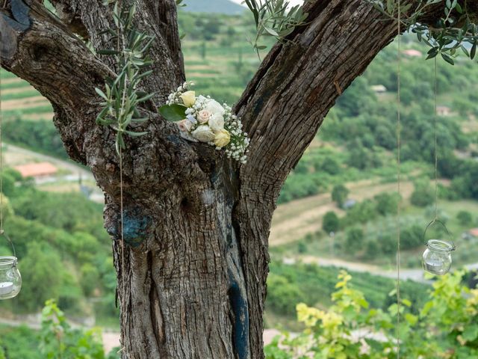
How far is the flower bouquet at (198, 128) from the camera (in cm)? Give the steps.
Endpoints: (159, 108), (246, 161)
Physical span ≈ 21.7 cm
Apparent span = √((246 - 159)² + (161 - 108)²) = 102 px
Focal length ≈ 1490 px
Depth = focal length × physical span / apparent span = 1490 × 21.7 / 102 = 317.0 cm
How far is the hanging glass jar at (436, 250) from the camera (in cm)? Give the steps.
Endpoints: (437, 218), (435, 274)
Physical span ≈ 13.0 cm
Apparent span = √((437 - 435)² + (274 - 218)²) = 56 px
Depth = focal length × physical span / apparent span = 1490 × 13.0 / 56 = 345.9 cm
